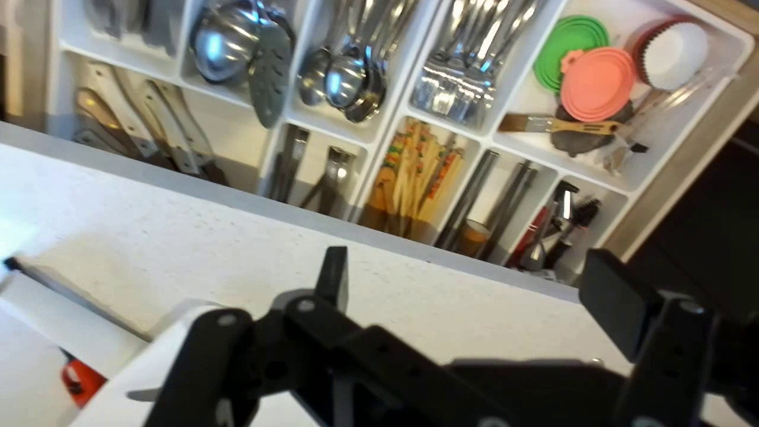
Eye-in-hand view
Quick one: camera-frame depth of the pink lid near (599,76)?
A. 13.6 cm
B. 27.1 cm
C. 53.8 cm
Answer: C.
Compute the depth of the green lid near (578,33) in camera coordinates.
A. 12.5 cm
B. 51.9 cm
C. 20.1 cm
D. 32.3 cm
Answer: B.
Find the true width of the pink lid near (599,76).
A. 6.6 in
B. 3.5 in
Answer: B.
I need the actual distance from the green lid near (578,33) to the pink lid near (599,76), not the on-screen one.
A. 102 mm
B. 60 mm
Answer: B.
